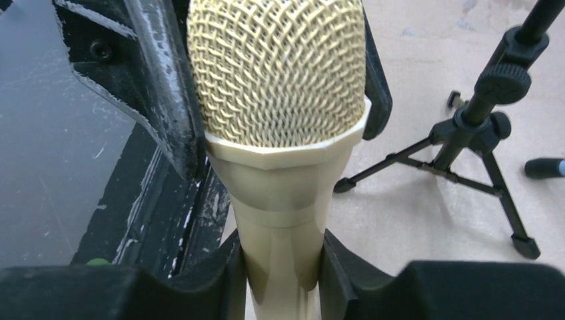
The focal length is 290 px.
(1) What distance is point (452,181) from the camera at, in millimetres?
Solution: Estimated at 254mm.
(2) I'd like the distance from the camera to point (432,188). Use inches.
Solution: The depth is 10.8in.
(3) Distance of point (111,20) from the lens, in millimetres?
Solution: Approximately 79mm.
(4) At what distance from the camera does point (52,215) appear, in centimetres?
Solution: 32.3cm.
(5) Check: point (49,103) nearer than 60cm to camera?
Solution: yes
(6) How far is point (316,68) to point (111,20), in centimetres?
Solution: Somewhere around 6.0cm.
